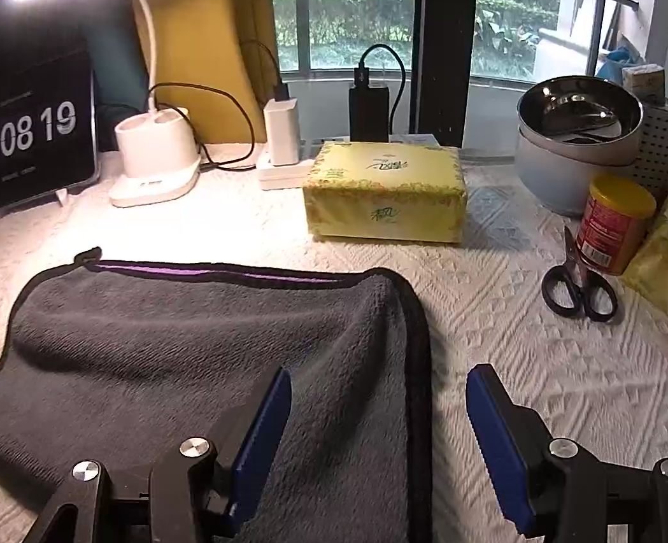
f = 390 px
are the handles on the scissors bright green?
no, they're black

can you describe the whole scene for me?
a two-fingered gripper hovers over a table covered with a textured pale cloth, where a smaller dark fabric is laid out. various household items sit further back, including bowls, a digital clock and some chargers with cables. behind them are windows with greenery outside.

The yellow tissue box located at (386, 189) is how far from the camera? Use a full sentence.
The distance between the lens and the yellow tissue box located at (386, 189) is 272 mm.

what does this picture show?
a robot gripper reaches over a cluttered table by a window, with a dark cloth spread out in front of it.

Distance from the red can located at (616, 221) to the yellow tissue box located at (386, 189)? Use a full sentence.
A string stretched from the yellow tissue box located at (386, 189) to the red can located at (616, 221) would measure 172 mm.

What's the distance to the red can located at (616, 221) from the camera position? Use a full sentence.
Seen from the camera, the red can located at (616, 221) lies at a depth of 227 mm.

